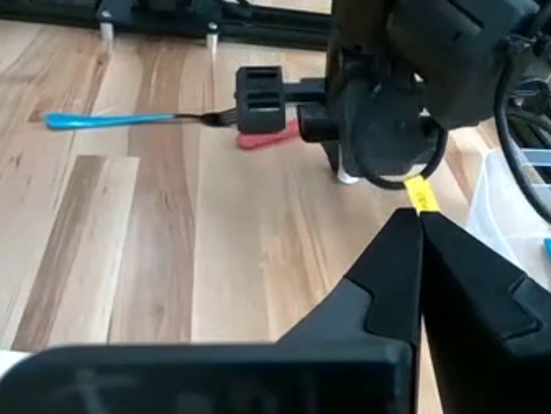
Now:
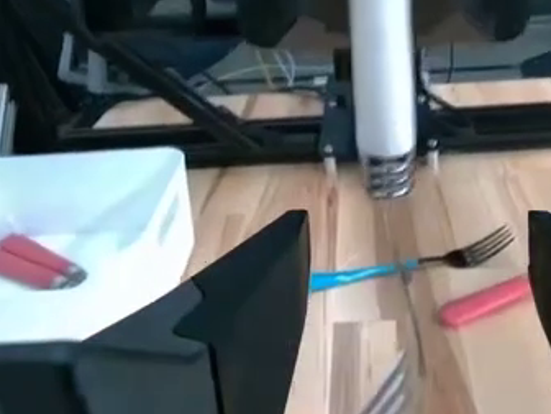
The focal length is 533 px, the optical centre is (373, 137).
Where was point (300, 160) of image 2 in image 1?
[77, 23]
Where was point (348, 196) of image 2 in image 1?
[120, 60]
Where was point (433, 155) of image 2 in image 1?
[212, 37]
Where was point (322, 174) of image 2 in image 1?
[97, 39]
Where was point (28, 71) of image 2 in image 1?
out of view
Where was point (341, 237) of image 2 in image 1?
[104, 91]
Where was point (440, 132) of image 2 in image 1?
[222, 20]
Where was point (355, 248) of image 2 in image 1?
[115, 101]
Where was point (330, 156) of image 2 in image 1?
[107, 22]
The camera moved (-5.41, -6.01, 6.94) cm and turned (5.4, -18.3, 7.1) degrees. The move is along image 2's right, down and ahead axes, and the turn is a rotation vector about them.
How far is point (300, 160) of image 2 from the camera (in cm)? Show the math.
In image 1: (77, 23)
Lens distortion: small
Without the rotation = (77, 23) rotated by (-5.4, 18.3, -7.1) degrees = (267, 108)
Parallax in y = 108 - 160 = -52 px
Pixels from centre = 108 - 137 = -29 px
Depth = (focal length * move down - pixels from centre * move ahead) / parallax = (533 * (-6.01) - (-29) * 6.94) / (-52) = (-3203.33 - (-201.26)) / (-52) = -3002.07 / (-52) = 57.7 cm
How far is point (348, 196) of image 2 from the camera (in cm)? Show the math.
In image 1: (120, 60)
Lens distortion: small
Without the rotation = (120, 60) rotated by (-5.4, 18.3, -7.1) degrees = (304, 134)
Parallax in y = 134 - 196 = -62 px
Pixels from centre = 134 - 137 = -3 px
Depth = (focal length * move down - pixels from centre * move ahead) / parallax = (533 * (-6.01) - (-3) * 6.94) / (-62) = (-3203.33 - (-20.82)) / (-62) = -3182.51 / (-62) = 51.3 cm
